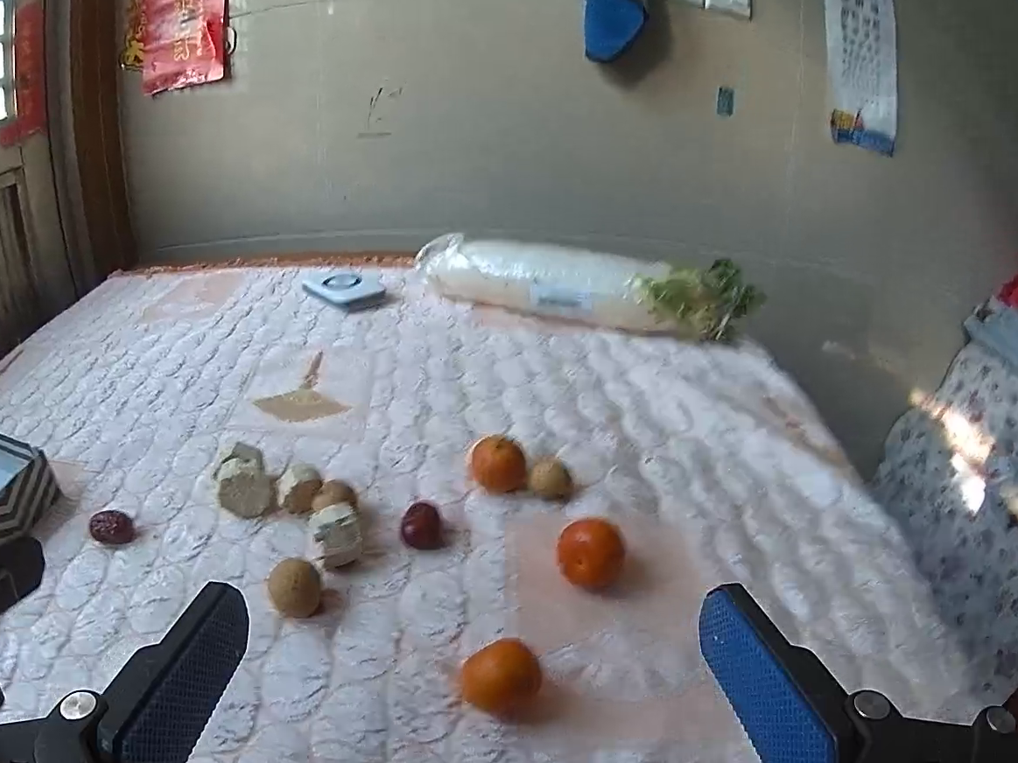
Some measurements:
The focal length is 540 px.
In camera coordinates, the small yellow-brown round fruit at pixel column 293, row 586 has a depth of 23 centimetres.
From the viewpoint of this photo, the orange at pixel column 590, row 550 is 24 centimetres away.
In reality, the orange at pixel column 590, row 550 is 3 centimetres wide.
